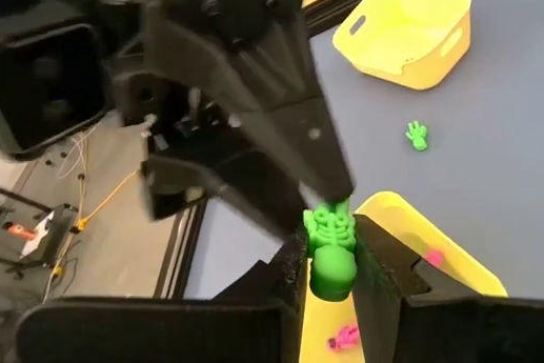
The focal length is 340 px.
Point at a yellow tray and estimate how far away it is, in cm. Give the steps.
Location: (401, 38)
Endpoints: (335, 33), (469, 40)
Size in the image = √((469 − 335)² + (40 − 33)²) = 134 px
Real size ≈ 16.4 cm
Distance = focal length × real size ÷ size in the image = 340 × 16.4 ÷ 134 = 41.6 cm
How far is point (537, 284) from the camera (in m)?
0.248
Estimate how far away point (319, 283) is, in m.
0.092
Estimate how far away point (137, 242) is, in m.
2.207
